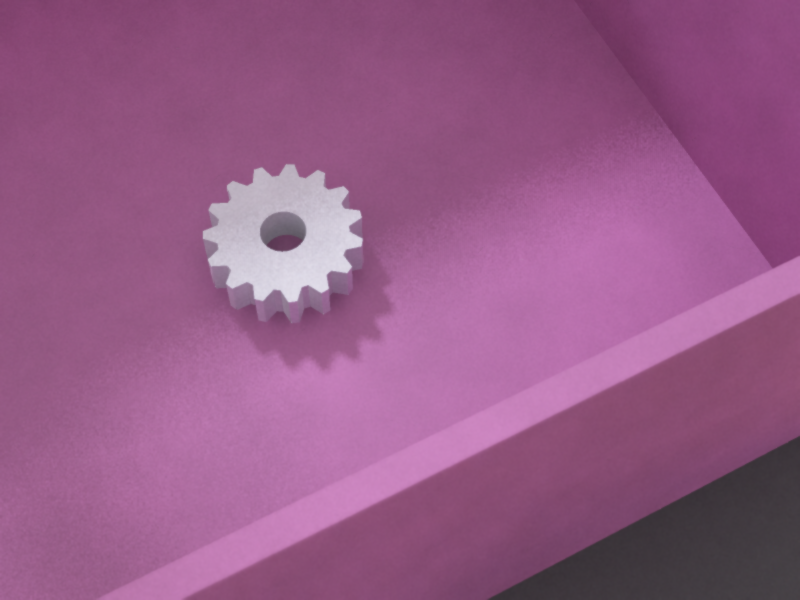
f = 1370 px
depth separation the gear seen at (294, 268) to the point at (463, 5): 62 mm.
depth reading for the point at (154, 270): 411 mm.
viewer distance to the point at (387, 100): 441 mm.
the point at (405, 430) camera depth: 388 mm.
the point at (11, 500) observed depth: 377 mm.
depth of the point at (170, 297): 407 mm.
